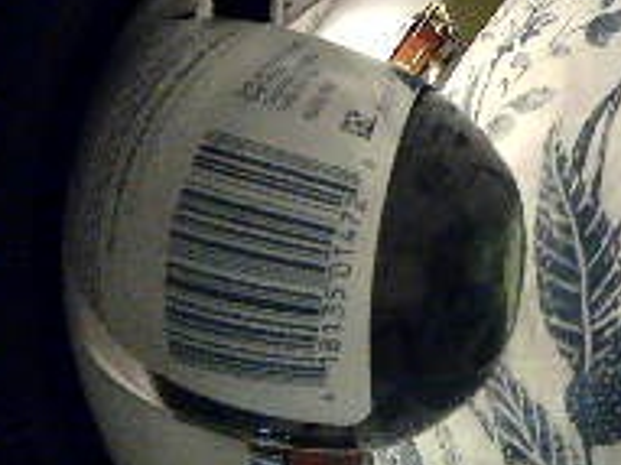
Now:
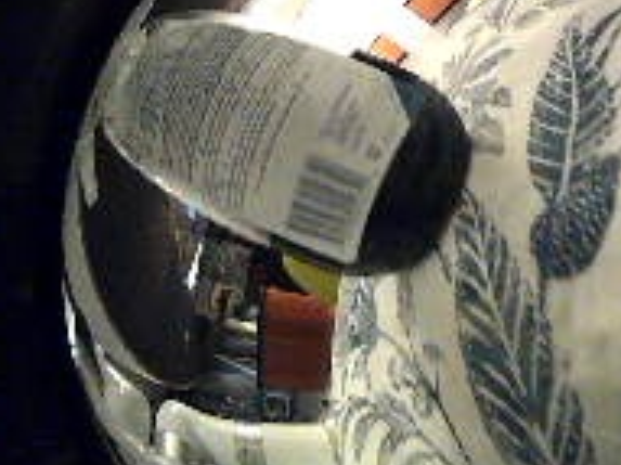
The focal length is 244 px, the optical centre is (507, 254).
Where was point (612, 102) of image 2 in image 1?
[620, 249]
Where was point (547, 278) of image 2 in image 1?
[591, 445]
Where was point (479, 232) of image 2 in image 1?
[512, 395]
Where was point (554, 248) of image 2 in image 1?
[592, 418]
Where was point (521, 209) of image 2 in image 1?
[551, 376]
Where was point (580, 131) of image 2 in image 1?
[593, 290]
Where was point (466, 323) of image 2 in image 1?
out of view
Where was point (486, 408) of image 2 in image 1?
out of view
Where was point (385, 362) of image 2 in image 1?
out of view
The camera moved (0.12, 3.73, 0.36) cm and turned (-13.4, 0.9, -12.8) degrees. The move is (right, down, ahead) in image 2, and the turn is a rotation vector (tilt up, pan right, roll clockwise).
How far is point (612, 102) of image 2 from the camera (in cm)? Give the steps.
In image 1: (620, 249)
Lens distortion: too large to triangulate
Estimated depth ≈ 6.4 cm
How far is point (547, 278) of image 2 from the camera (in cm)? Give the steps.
In image 1: (591, 445)
Lens distortion: too large to triangulate
Estimated depth ≈ 6.5 cm
